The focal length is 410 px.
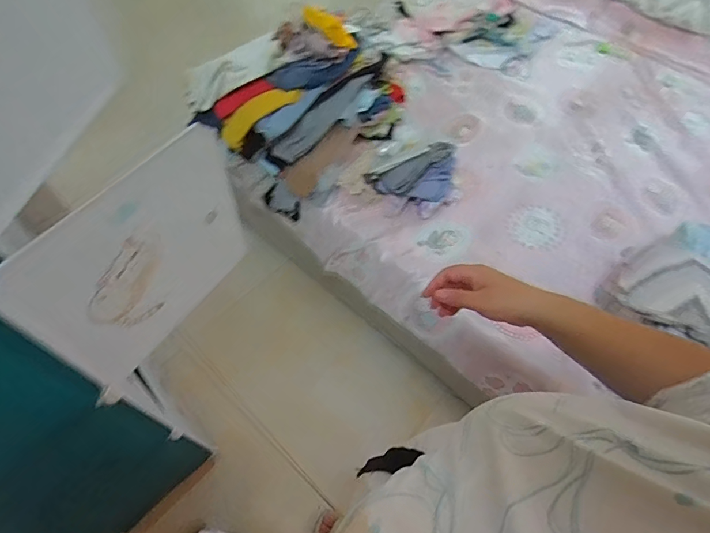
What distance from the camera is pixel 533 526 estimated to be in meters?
0.247

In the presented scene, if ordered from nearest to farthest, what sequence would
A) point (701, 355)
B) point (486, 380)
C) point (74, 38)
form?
point (701, 355) < point (74, 38) < point (486, 380)

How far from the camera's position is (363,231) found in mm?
1249

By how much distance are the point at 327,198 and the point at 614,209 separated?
1.037 meters

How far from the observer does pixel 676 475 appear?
23.5cm

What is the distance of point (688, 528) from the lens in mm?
208

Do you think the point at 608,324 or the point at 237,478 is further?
the point at 237,478

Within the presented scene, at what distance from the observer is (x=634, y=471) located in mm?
242

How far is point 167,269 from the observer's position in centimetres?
66.9

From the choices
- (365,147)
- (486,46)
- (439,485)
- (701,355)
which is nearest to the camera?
(439,485)

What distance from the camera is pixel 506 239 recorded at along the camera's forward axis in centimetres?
133.6

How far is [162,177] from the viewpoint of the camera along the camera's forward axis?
1.969ft

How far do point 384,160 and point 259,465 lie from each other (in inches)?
40.74

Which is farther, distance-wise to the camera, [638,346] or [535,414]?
[638,346]

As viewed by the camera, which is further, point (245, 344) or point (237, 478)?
point (245, 344)

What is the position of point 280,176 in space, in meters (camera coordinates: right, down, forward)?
(-0.229, -0.275, 1.268)

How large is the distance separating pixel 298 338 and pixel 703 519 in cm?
128.9

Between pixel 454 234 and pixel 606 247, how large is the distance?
541 millimetres

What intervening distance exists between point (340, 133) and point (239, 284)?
0.618 meters

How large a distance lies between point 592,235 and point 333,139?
92.6 cm

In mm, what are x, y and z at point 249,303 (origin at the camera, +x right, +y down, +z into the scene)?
(-368, 130, 1442)

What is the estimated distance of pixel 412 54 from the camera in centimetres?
175.3

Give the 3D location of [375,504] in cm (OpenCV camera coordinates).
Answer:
(1.5, 17.5, 30.4)
